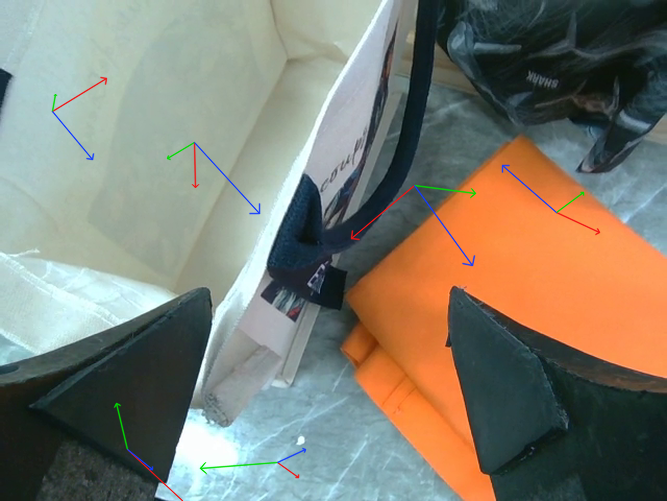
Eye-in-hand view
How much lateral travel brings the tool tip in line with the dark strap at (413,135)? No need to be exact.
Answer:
5cm right
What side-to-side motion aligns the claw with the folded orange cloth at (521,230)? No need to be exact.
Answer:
17cm right
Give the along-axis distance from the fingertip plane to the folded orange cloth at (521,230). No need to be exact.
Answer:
~17cm
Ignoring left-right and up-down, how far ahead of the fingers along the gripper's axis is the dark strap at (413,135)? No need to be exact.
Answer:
~14cm
